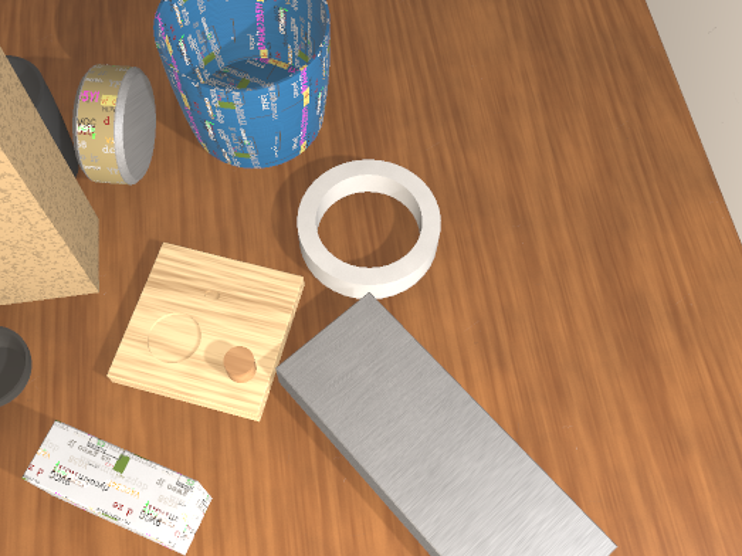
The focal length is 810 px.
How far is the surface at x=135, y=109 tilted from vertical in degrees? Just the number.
0
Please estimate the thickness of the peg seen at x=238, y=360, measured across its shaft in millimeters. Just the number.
20
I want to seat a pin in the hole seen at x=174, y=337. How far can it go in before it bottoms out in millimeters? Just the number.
3
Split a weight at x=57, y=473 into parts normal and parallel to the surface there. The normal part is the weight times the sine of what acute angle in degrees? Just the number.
90
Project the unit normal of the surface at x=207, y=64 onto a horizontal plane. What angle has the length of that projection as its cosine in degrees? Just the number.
7
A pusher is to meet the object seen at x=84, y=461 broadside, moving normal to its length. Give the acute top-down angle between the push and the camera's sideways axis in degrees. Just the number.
71
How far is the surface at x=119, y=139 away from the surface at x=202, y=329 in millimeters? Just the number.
141
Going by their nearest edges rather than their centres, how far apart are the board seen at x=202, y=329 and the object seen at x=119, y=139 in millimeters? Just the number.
50
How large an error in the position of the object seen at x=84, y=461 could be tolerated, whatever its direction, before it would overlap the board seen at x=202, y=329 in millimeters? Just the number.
43
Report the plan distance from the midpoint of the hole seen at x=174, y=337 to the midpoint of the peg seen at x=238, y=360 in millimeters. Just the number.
52
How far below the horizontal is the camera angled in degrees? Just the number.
65
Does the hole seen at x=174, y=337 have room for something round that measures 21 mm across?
Yep
